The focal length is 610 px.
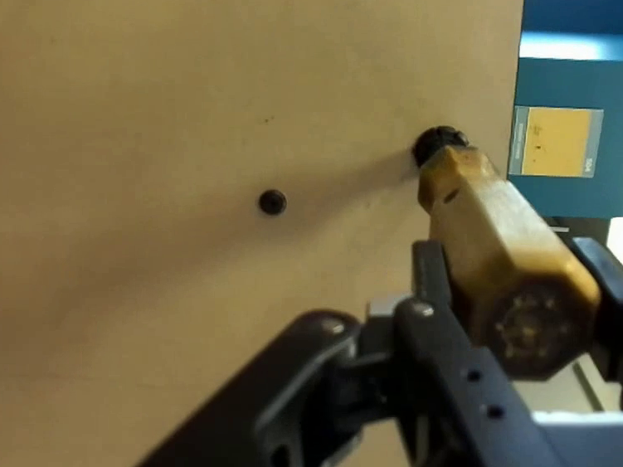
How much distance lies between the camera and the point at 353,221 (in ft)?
1.016

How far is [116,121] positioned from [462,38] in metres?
0.168

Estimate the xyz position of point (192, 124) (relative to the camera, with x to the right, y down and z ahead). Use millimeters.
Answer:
(-56, -52, 299)

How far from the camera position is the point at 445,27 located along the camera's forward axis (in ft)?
0.902

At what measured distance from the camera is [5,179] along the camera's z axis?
31.6 centimetres

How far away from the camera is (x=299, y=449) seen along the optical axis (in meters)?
0.104

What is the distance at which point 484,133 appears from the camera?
29.0 centimetres

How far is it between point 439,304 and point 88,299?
0.250 meters

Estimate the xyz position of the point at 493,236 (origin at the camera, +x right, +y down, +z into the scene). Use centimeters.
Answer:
(4.4, 0.1, 14.4)

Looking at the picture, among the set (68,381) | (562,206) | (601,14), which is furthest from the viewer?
(601,14)

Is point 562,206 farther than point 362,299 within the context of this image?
Yes

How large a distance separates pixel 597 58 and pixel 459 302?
1.958 metres

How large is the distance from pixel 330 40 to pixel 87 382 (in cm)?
22.5

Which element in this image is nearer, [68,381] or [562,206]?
[68,381]

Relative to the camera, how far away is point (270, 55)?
0.286m

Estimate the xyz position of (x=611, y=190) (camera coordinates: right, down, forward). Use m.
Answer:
(0.980, -0.140, 1.881)

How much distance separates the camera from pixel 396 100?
0.945 ft

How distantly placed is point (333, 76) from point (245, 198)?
0.246ft

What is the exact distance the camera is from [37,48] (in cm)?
29.3

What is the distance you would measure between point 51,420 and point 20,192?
0.131 meters

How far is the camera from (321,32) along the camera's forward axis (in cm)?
28.1

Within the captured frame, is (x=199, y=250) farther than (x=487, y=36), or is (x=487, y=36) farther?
(x=199, y=250)

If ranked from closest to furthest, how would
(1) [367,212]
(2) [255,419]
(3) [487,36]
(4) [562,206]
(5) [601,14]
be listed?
(2) [255,419], (3) [487,36], (1) [367,212], (4) [562,206], (5) [601,14]
